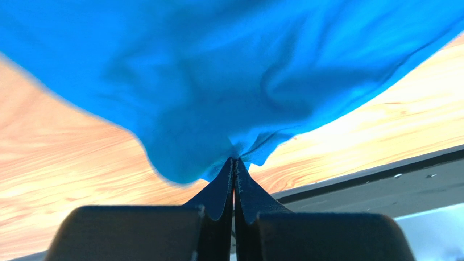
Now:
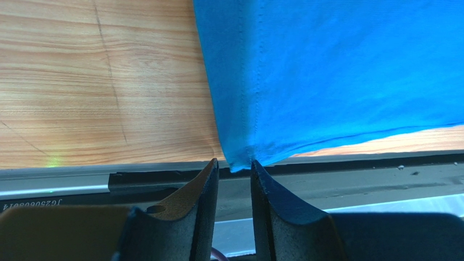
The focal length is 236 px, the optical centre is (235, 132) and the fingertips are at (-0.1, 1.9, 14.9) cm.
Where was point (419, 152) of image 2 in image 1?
[404, 160]
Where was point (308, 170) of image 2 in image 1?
[316, 193]
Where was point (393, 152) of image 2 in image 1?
[371, 168]
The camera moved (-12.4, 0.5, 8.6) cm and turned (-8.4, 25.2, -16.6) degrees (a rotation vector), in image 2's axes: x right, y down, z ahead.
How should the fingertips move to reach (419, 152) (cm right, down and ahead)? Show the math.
In image 1: (404, 160)
Lens distortion: small
With the camera's turn undone = (404, 160) rotated by (8.4, -25.2, 16.6) degrees = (271, 149)
Disparity in x = 271 - 419 = -148 px
Pixels from centre = 271 - 235 = 36 px
Depth = (focal length * move right - pixels from centre * move ahead) / disparity = (236 * (-12.4) - 36 * 8.6) / (-148) = (-2926.4 - 309.6) / (-148) = -3236 / (-148) = 21.9 cm
Right of the camera ≈ 17.3 cm
Down from the camera ≈ 1.8 cm
From the fingertips = (right, down, depth) - fingertips = (17.3, 1.8, 21.9) - (-0.1, 1.9, 14.9) = (17.4, -0.1, 7.0) cm
Between the fingers? no
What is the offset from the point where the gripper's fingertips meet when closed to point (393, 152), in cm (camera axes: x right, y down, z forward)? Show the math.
In image 1: (371, 168)
Lens distortion: small
With the camera's turn undone = (371, 168) rotated by (8.4, -25.2, 16.6) degrees = (246, 149)
Disparity in x = 246 - 393 = -147 px
Pixels from centre = 246 - 235 = 11 px
Depth = (focal length * move right - pixels from centre * move ahead) / disparity = (236 * (-12.4) - 11 * 8.6) / (-147) = (-2926.4 - 94.6) / (-147) = -3021 / (-147) = 20.6 cm
Right of the camera ≈ 14.0 cm
Down from the camera ≈ 1.7 cm
From the fingertips = (right, down, depth) - fingertips = (14.0, 1.7, 20.6) - (-0.1, 1.9, 14.9) = (14.1, -0.2, 5.7) cm
Between the fingers? no
